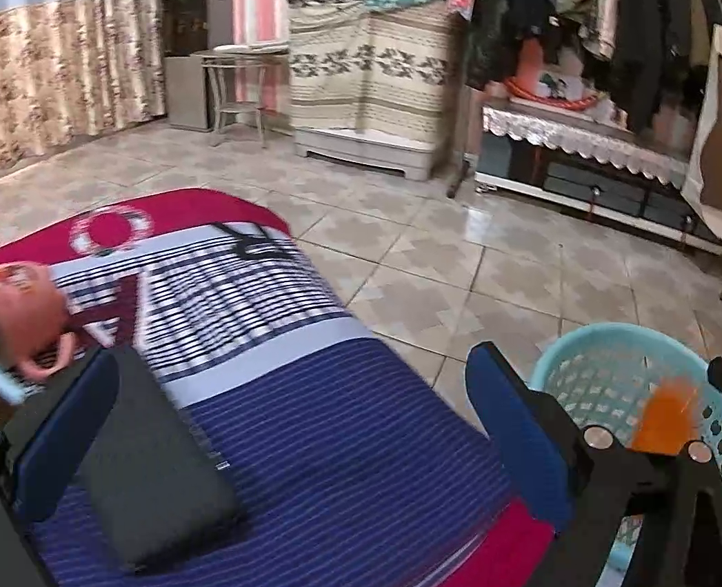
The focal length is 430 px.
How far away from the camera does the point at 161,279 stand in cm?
35.2

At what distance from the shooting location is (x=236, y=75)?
228.0 cm

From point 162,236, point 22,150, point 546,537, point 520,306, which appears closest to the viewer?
point 546,537

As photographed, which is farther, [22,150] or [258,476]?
[22,150]

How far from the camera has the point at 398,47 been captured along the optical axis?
1.626m

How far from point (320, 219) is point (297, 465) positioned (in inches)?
54.80

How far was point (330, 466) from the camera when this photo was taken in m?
0.241

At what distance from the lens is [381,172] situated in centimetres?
202.6

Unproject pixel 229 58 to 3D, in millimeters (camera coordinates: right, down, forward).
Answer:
(-741, -1367, 2129)

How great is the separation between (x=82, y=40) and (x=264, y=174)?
1.486 metres

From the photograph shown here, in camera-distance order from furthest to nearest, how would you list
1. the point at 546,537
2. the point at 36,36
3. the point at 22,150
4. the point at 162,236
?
the point at 22,150, the point at 36,36, the point at 162,236, the point at 546,537

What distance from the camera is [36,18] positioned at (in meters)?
1.454

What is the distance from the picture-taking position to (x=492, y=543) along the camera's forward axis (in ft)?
0.666

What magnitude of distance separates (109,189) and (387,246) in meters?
1.293

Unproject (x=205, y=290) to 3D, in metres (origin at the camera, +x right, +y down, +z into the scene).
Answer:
(-0.131, -0.001, 0.344)

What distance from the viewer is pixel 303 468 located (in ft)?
0.778

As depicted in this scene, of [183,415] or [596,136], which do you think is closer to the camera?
[183,415]

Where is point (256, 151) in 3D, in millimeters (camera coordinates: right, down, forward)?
(-555, -760, 2148)

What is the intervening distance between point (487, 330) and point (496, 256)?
1.345 feet

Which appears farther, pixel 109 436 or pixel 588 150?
pixel 588 150

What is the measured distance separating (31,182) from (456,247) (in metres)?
2.095

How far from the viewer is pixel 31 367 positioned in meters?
0.234

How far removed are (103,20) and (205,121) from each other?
0.967m
